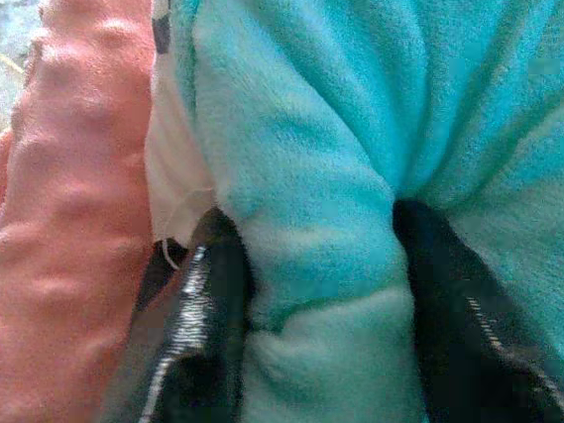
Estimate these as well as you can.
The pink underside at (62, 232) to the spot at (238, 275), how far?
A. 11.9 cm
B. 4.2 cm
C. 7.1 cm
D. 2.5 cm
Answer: C
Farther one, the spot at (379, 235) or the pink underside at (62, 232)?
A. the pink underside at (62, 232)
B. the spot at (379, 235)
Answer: A
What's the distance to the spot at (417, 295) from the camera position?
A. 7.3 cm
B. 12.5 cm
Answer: A
